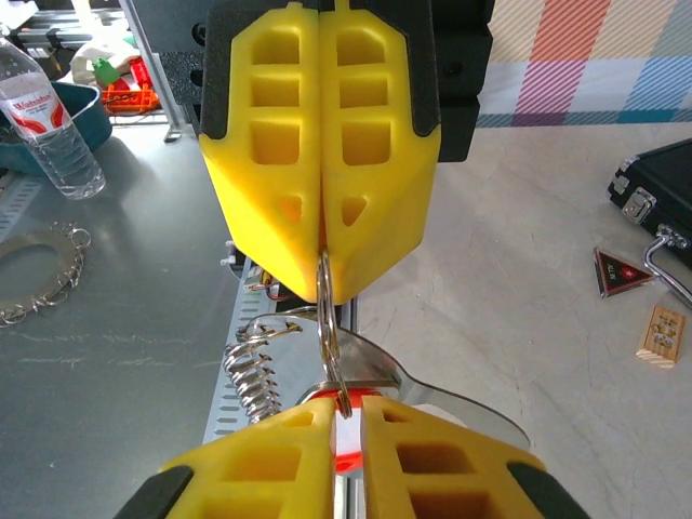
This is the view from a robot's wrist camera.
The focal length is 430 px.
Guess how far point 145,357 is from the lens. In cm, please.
That's 43.6 cm.
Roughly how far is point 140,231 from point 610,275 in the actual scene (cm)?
About 56.9 cm.
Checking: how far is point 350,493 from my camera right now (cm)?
34.5 cm.
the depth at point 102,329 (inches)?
Close to 18.1 in.
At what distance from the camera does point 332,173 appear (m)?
Somewhere near 0.084 m.
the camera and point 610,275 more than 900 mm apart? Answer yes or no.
No
